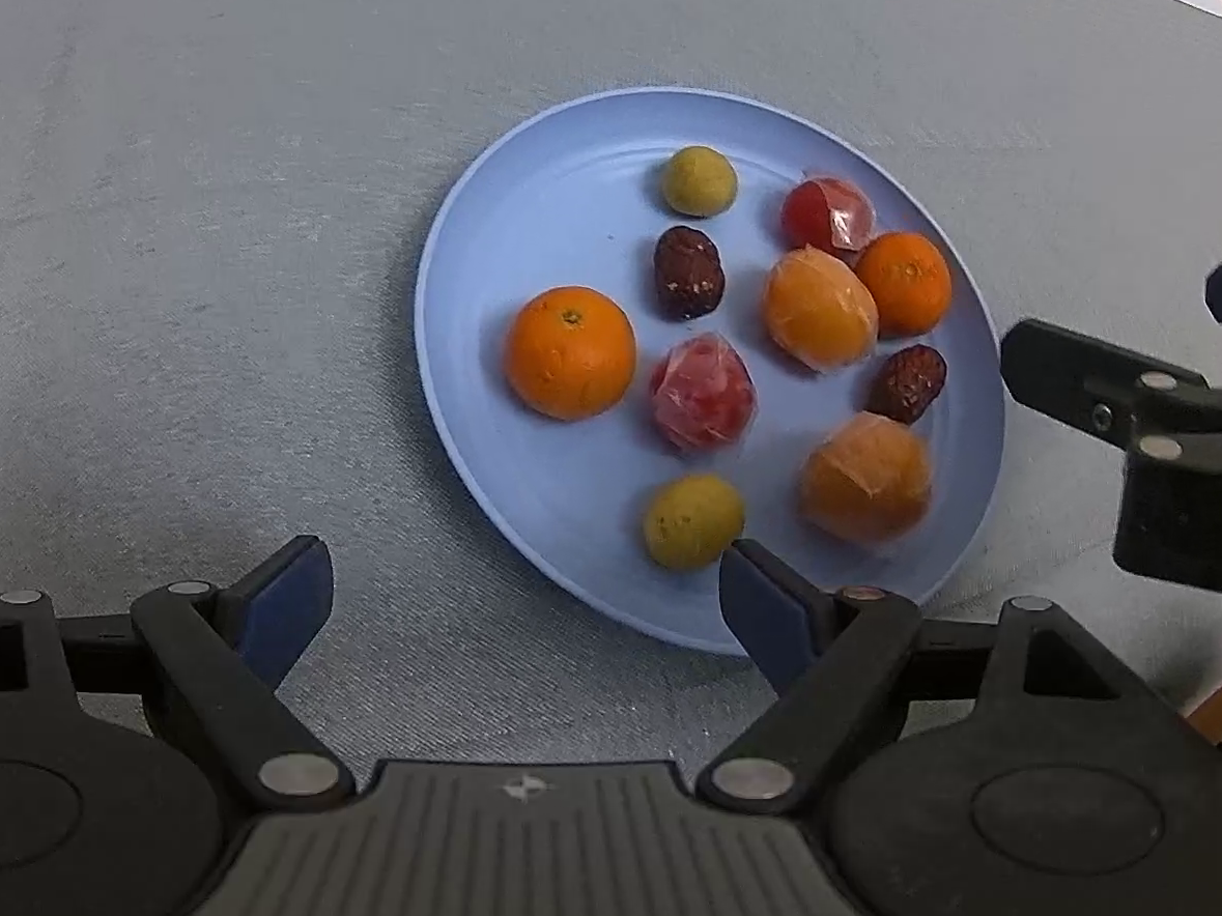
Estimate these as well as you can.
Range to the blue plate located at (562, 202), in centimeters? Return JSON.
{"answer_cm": 26.2}
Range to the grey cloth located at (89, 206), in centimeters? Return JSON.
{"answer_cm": 24.6}
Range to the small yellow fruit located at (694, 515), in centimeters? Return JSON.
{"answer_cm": 20.2}
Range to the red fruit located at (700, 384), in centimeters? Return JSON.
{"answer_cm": 21.0}
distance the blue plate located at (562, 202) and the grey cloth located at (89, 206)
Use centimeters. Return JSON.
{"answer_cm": 17.4}
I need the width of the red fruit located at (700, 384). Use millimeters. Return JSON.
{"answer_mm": 30}
